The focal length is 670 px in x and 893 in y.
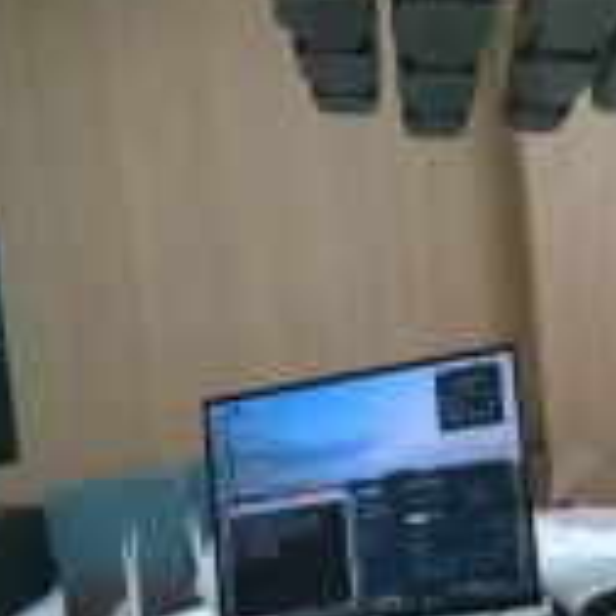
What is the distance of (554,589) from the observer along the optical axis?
108.3 cm

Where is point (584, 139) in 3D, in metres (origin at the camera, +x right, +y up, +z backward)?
(1.025, 0.476, -2.429)

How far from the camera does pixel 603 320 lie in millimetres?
2423

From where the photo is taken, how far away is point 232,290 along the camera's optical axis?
2.869 meters

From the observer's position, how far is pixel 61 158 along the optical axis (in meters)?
2.960

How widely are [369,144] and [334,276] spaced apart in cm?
42.7

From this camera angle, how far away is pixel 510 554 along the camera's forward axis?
101.8 cm

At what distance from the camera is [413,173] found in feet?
9.060

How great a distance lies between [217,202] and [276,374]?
0.580 metres

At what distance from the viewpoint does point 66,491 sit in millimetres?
2713

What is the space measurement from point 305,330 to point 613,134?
133.8 centimetres

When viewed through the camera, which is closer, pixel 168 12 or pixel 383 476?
pixel 383 476

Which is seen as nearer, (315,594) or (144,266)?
(315,594)

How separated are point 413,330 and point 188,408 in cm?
97.6

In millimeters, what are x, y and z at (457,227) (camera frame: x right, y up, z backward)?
(615, 250, -2740)

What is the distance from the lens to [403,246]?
2.771 metres

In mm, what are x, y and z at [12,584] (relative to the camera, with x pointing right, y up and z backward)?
(-538, -384, -1277)

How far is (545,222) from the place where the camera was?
244.8cm

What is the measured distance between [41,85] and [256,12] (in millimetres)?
904

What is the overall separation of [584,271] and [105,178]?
1.945 meters

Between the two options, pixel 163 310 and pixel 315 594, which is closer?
pixel 315 594
